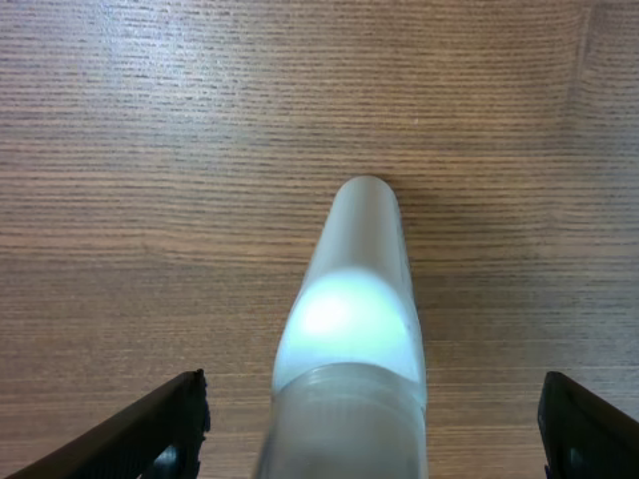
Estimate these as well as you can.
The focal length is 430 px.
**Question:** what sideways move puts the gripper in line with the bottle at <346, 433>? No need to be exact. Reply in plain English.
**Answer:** From here, 4 millimetres to the left.

